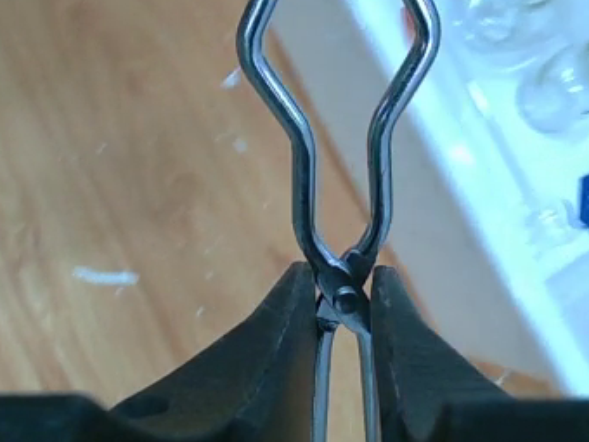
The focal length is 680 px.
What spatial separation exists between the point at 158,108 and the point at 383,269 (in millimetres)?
295

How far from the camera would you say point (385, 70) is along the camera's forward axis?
0.811 feet

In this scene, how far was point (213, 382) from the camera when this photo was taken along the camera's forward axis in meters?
0.09

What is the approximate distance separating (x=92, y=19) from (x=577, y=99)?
1.052 feet

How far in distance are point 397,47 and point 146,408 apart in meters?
0.20

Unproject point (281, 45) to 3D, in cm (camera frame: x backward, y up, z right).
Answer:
(-42.0, 10.9, -0.8)

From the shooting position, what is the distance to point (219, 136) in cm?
41.2

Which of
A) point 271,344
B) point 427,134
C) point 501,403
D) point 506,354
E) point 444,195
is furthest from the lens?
point 506,354

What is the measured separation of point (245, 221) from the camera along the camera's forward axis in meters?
0.41

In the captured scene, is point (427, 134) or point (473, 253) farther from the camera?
point (473, 253)

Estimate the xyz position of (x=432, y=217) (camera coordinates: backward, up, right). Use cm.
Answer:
(-31.1, 0.2, 6.5)

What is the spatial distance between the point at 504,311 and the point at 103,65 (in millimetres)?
270

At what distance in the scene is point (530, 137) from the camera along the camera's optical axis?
0.45 m

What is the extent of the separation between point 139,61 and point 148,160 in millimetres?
60

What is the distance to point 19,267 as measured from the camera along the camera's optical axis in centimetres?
38.4

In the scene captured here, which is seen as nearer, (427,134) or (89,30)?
(427,134)

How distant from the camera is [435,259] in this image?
34.0 cm

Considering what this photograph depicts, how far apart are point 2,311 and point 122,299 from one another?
0.199 ft

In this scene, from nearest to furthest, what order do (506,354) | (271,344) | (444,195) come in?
(271,344) < (444,195) < (506,354)

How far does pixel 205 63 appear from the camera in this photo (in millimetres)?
416

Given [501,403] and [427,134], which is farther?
[427,134]

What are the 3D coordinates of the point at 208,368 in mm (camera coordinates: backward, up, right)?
(-91, -19, -11)

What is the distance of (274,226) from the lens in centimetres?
41.0
